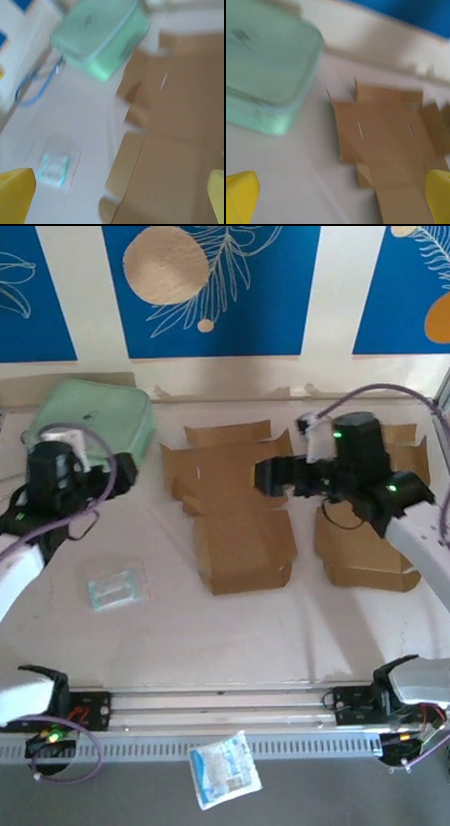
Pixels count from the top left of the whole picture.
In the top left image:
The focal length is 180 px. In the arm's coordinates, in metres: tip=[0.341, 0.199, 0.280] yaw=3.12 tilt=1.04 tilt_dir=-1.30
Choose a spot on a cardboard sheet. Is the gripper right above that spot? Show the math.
Cardboard sheet: at (194, 116)
Spot straight below the gripper: (192, 202)
Error right in the image ≈ 0.032 m
Error up in the image ≈ 0.150 m
Image right, in the arm's axes = (cos(yaw), sin(yaw)) = (cos(3.12), sin(3.12)) = (-1.000, 0.022)
Image up, in the arm's axes = (-sin(yaw), cos(yaw)) = (-0.022, -1.000)
Move = error right × image right + error up × image up = 0.032 × (-1.000, 0.022) + 0.150 × (-0.022, -1.000) = (-0.035, -0.149) m
Goal = tip + move = (0.341, 0.199) + (-0.035, -0.149) = (0.306, 0.050) m
Length of the move = √((-0.035)² + (-0.149)²) = 0.153 m
Lined up (within 0.02 m)? 0.153 ≥ 0.02, so no
